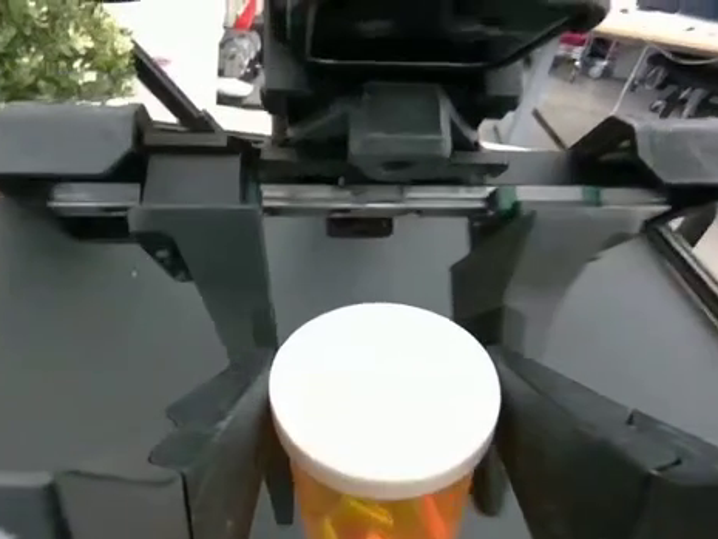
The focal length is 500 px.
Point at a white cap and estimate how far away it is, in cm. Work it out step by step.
Position in the image: (385, 388)
Endpoints: (270, 401), (499, 401)
Size in pixels = 499 - 270 = 229 px
Actual size ~ 4.1 cm
Distance = focal length * actual size / size in pixels = 500 * 4.1 / 229 = 9.0 cm
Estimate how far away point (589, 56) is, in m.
3.888
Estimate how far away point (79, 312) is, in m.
0.373
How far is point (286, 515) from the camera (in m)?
0.118
